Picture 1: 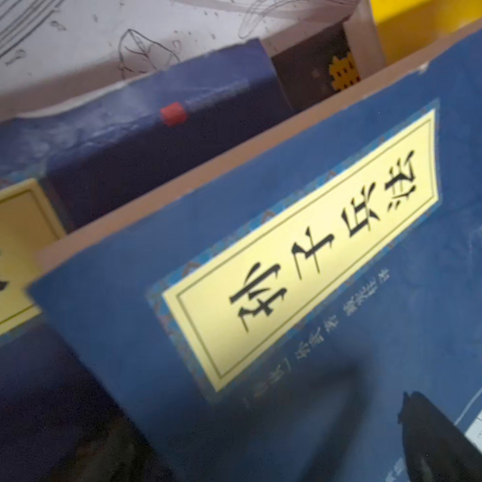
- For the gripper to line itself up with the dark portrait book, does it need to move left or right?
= right
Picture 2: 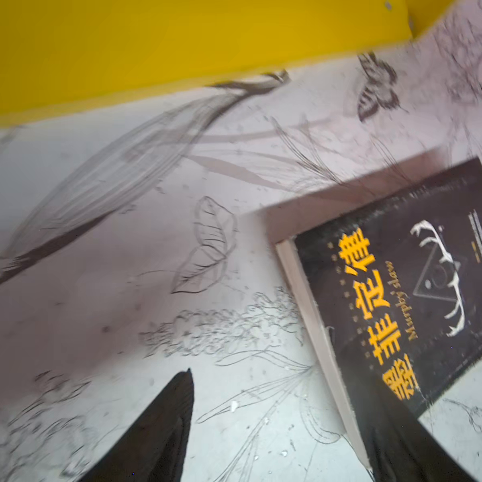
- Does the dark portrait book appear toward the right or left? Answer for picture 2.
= right
